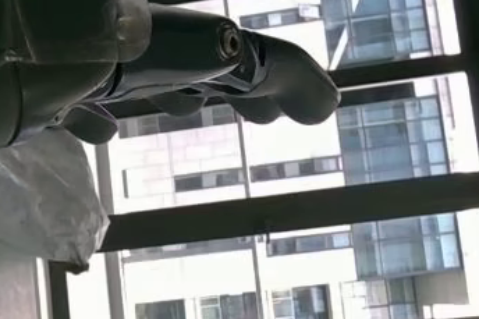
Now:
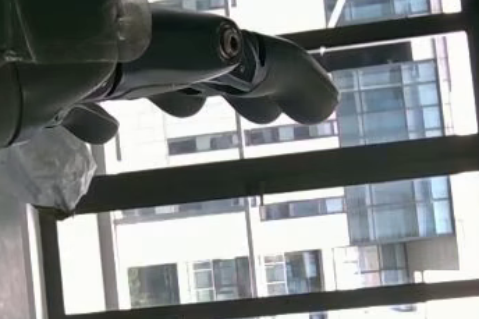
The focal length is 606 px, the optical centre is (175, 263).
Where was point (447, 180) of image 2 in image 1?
[453, 215]
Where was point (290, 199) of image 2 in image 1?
[296, 235]
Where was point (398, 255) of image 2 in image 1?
[407, 289]
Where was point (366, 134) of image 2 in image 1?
[371, 169]
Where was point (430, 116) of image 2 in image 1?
[434, 151]
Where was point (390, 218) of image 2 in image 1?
[397, 252]
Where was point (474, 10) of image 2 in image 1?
[473, 50]
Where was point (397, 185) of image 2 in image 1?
[403, 221]
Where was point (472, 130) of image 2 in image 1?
[475, 167]
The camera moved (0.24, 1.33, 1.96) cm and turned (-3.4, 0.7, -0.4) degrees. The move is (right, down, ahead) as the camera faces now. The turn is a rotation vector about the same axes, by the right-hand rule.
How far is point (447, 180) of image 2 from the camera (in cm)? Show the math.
In image 1: (453, 215)
Lens distortion: small
With the camera's turn undone = (453, 215) rotated by (3.4, -0.7, 0.4) degrees = (446, 181)
Shift in x = 446 - 447 = -1 px, too small to triangulate
Depth by eye ≈ 295.6 cm
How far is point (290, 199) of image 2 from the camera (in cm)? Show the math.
In image 1: (296, 235)
Lens distortion: small
With the camera's turn undone = (296, 235) rotated by (3.4, -0.7, 0.4) degrees = (289, 200)
Shift in x = 289 - 290 = -1 px, too small to triangulate
Depth by eye ≈ 314.0 cm
